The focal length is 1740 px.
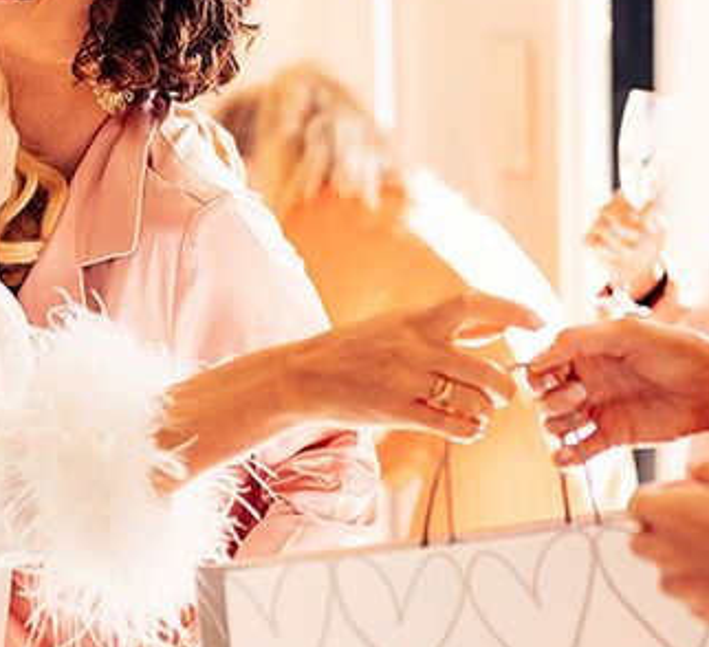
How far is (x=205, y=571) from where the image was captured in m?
1.17

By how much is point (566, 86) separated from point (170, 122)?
5.81 ft

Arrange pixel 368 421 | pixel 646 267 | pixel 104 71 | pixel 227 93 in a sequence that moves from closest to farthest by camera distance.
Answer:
pixel 368 421 < pixel 104 71 < pixel 646 267 < pixel 227 93

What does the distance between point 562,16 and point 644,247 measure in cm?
83

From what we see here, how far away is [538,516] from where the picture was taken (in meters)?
2.97

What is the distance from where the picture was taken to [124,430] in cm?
130

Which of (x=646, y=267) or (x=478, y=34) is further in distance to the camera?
(x=478, y=34)

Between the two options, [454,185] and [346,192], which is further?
[454,185]

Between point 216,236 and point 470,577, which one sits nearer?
point 470,577

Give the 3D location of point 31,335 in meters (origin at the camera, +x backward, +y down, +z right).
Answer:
(-1.45, 0.01, -0.26)

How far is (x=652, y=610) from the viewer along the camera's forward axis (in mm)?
1241

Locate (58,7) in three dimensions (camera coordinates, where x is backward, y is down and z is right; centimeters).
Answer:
(-169, -30, -28)

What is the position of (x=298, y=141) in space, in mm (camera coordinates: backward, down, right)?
(-3093, -318, -97)

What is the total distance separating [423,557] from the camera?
1197 millimetres

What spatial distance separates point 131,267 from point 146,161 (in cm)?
11

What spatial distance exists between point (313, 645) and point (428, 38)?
2802 mm

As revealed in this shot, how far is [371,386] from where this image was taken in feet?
4.24

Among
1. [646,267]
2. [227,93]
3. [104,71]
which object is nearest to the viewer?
[104,71]

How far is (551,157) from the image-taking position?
3.57 meters

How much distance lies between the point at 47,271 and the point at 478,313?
2.10 ft

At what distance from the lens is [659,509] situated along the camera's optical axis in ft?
3.58

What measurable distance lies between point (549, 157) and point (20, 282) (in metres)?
1.94

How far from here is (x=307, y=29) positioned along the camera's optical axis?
3727 millimetres
